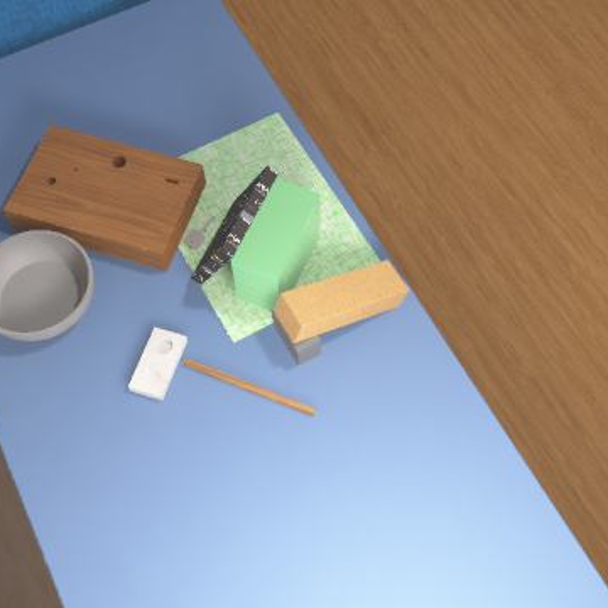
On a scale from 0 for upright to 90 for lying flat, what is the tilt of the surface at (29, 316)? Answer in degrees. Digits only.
90
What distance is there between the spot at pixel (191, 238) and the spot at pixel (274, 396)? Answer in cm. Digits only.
24.4
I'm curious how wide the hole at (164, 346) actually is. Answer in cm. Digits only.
2.1
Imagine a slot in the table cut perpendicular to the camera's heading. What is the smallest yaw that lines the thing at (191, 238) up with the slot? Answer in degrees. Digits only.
53
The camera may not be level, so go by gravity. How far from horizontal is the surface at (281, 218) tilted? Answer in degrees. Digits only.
0
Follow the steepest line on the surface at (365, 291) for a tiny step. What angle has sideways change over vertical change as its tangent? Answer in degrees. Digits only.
70
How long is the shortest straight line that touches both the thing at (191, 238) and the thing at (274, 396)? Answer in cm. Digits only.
15.4
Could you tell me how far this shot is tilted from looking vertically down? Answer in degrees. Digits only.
27
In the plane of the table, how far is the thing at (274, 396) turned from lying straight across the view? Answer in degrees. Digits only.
23
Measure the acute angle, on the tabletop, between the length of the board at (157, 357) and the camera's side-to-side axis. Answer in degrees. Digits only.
72
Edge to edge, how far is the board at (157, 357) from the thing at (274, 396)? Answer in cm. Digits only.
0.8
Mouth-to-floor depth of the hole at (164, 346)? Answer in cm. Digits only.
0.6
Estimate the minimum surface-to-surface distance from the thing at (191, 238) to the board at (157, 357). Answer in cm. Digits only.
12.2
